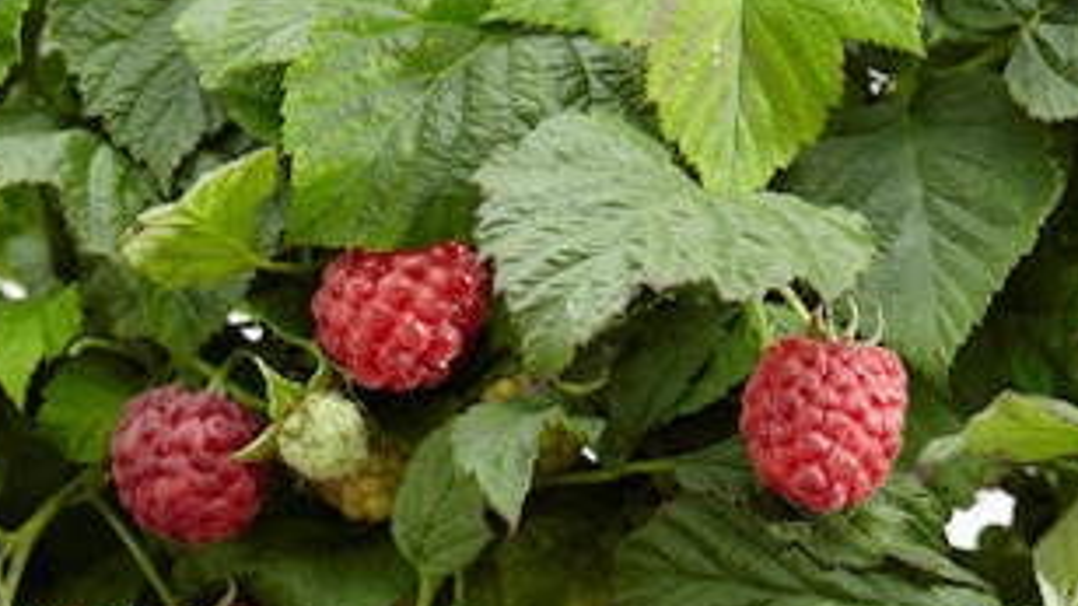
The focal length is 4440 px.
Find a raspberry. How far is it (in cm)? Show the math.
Location: (400, 313)
Endpoints: (316, 334), (488, 288)
Apparent size = √((488 - 316)² + (334 - 288)²) = 178 px
Physical size ≈ 2.2 cm
Distance from the camera = focal length × physical size / apparent size = 4440 × 2.2 / 178 = 54.9 cm
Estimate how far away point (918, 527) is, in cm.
55.7
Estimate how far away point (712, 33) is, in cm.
54.9
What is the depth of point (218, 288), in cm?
59.0
